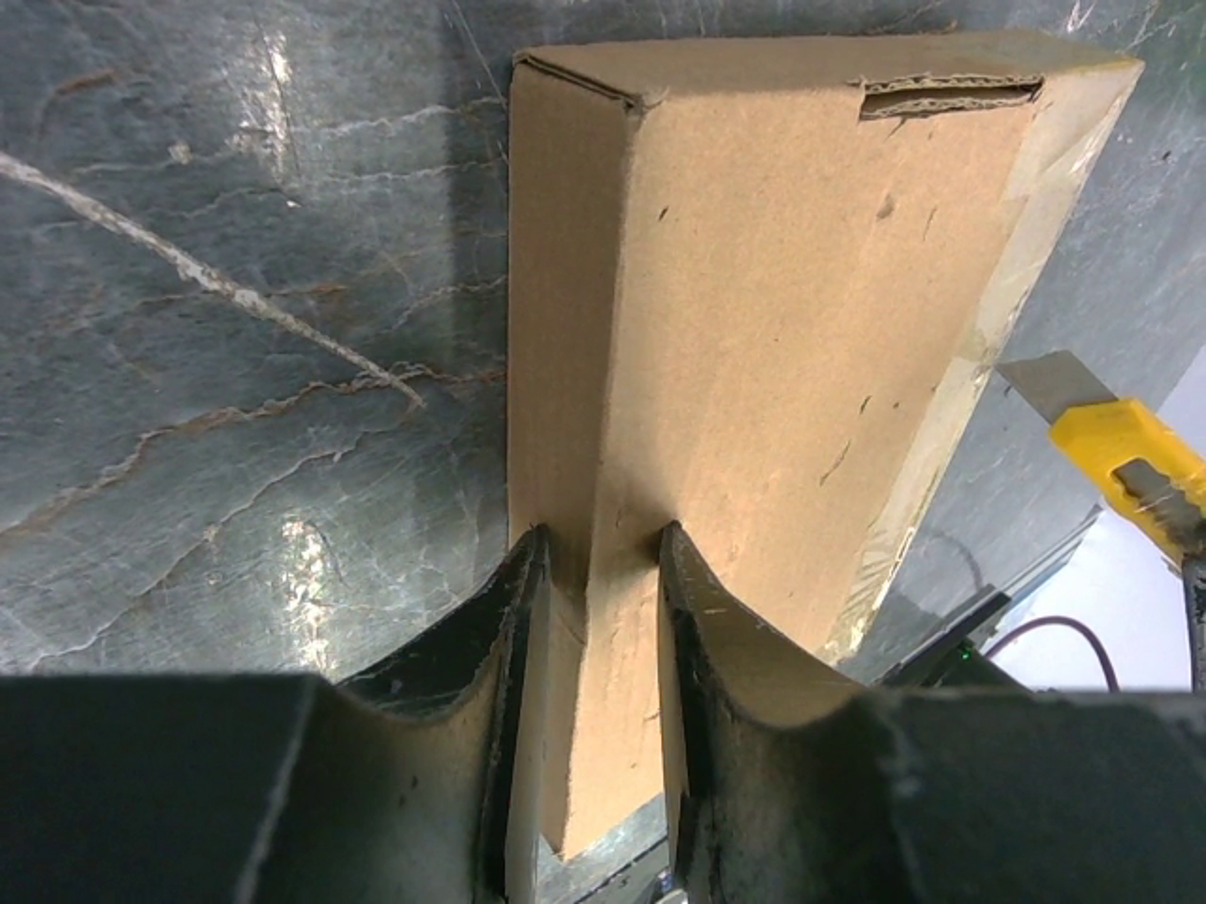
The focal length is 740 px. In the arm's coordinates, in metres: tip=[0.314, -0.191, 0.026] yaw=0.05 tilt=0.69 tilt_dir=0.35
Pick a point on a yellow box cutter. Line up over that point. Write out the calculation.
Yellow box cutter: at (1150, 475)
Going straight down, the gripper lands at: (603, 550)
Error right in the image ≈ 0.123 m
Error up in the image ≈ -0.008 m, ignoring height (the point only appears above the landing spot because of the viewpoint)
Image right, in the arm's axes = (cos(yaw), sin(yaw)) = (cos(0.05), sin(0.05)) = (0.999, 0.050)
Image up, in the arm's axes = (-sin(yaw), cos(yaw)) = (-0.050, 0.999)
Move = error right × image right + error up × image up = 0.123 × (0.999, 0.050) + (-0.008) × (-0.050, 0.999) = (0.123, -0.002) m
Goal = tip + move = (0.314, -0.191) + (0.123, -0.002) = (0.437, -0.193) m
Distance to move = √(0.123² + (-0.002)²) = 0.123 m
Lined up before moving (within 0.02 m)? 0.123 ≥ 0.02, so no
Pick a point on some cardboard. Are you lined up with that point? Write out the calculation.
Cardboard: at (781, 240)
Going straight down, the gripper lands at: (603, 550)
Error right in the image ≈ 0.024 m
Error up in the image ≈ 0.063 m
Image right, in the arm's axes = (cos(yaw), sin(yaw)) = (cos(0.05), sin(0.05)) = (0.999, 0.050)
Image up, in the arm's axes = (-sin(yaw), cos(yaw)) = (-0.050, 0.999)
Move = error right × image right + error up × image up = 0.024 × (0.999, 0.050) + 0.063 × (-0.050, 0.999) = (0.021, 0.064) m
Goal = tip + move = (0.314, -0.191) + (0.021, 0.064) = (0.335, -0.127) m
Distance to move = √(0.021² + 0.064²) = 0.067 m
Lined up (within 0.02 m)? 0.067 ≥ 0.02, so no
